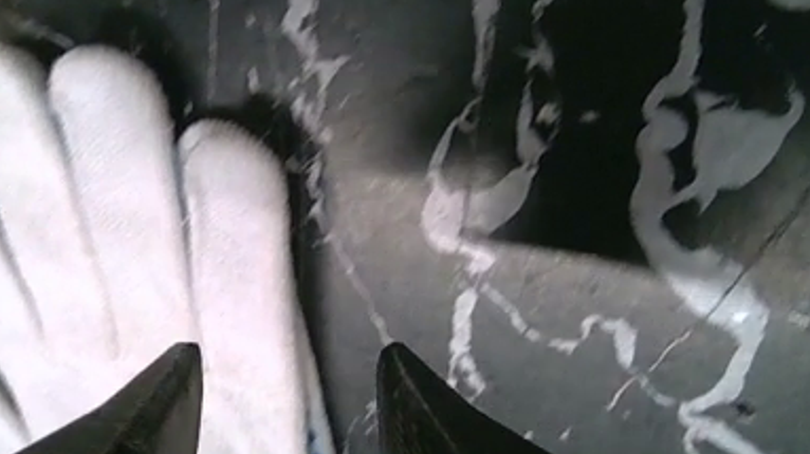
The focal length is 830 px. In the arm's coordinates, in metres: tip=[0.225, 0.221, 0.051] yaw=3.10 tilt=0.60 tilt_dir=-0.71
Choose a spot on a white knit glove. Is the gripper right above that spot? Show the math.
White knit glove: pixel (75, 254)
Going straight down, the gripper lands at: (378, 267)
Gap right in the image ≈ -0.075 m
Gap up in the image ≈ -0.010 m
Image right, in the arm's axes = (cos(yaw), sin(yaw)) = (cos(3.10), sin(3.10)) = (-0.999, 0.042)
Image up, in the arm's axes = (-sin(yaw), cos(yaw)) = (-0.042, -0.999)
Move = gap right · image right + gap up · image up = -0.075 · (-0.999, 0.042) + (-0.010) · (-0.042, -0.999) = (0.075, 0.007) m
Goal = tip + move = (0.225, 0.221) + (0.075, 0.007) = (0.300, 0.228) m
Distance to move = √(0.075² + 0.007²) = 0.075 m
Lined up (within 0.02 m)? 0.075 ≥ 0.02, so no
